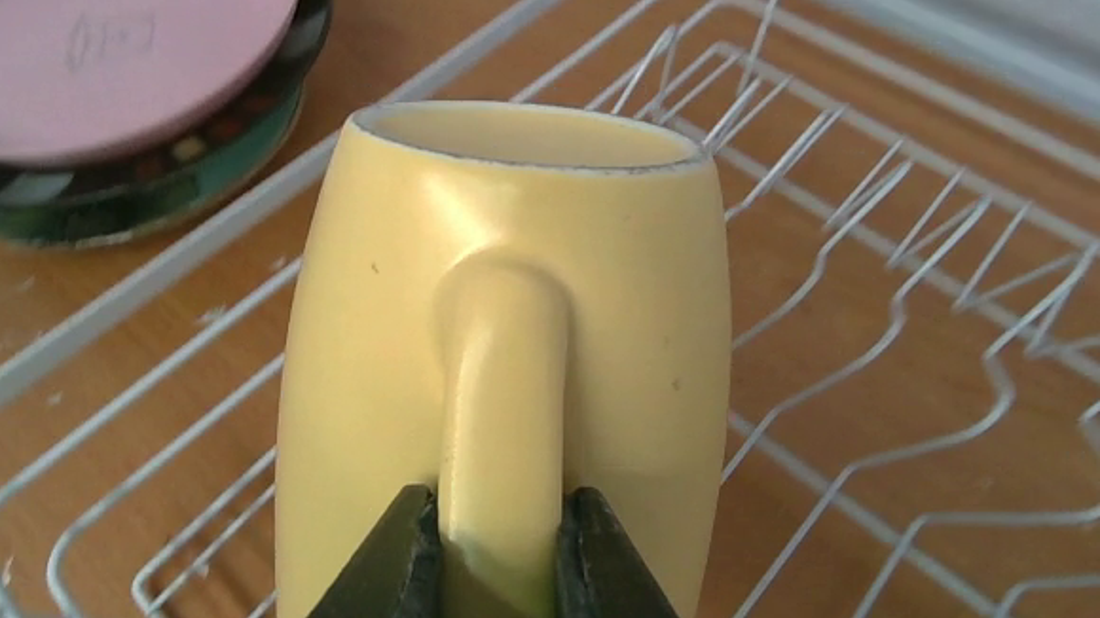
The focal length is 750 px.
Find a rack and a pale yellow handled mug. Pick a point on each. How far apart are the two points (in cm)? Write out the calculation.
Rack: pixel (975, 325), depth ≈ 31.8 cm
Pale yellow handled mug: pixel (507, 340), depth ≈ 8.4 cm
Difference in the image plane ≈ 20.8 cm
Depth difference = 31.8 - 8.4 = 23.4 cm
Straight-line distance = √(difference in the image plane² + depth difference²) = √(20.8² + 23.4²) = 31.3 cm
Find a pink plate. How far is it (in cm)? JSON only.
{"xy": [103, 14], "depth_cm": 38.0}
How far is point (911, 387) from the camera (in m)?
0.302
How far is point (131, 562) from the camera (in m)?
0.272
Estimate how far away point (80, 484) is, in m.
0.289
